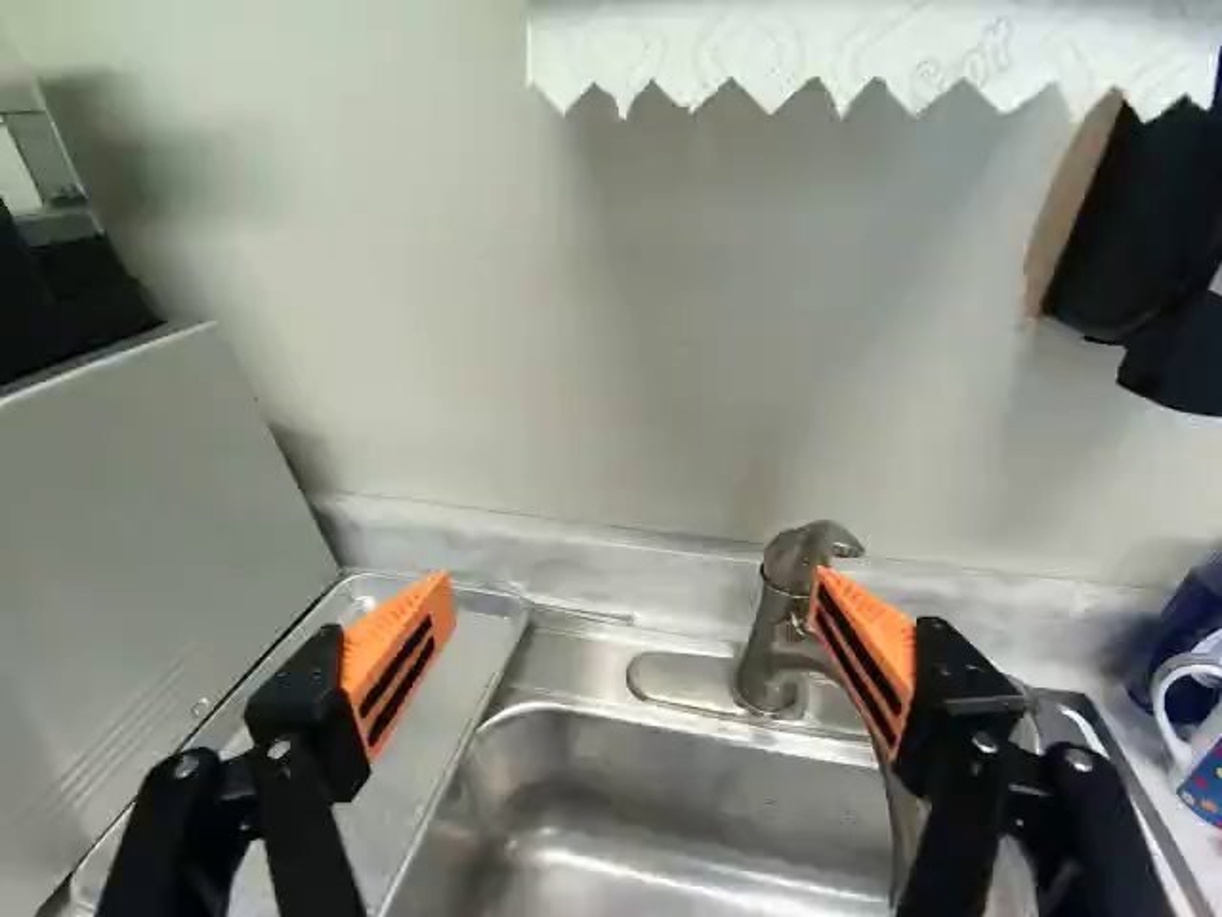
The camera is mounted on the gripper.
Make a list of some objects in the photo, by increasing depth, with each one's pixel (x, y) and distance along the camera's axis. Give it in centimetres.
1. white lace cloth: [837, 54], 12.5 cm
2. metal tray: [380, 828], 34.4 cm
3. metal faucet: [779, 648], 35.2 cm
4. stainless steel sink: [575, 795], 48.0 cm

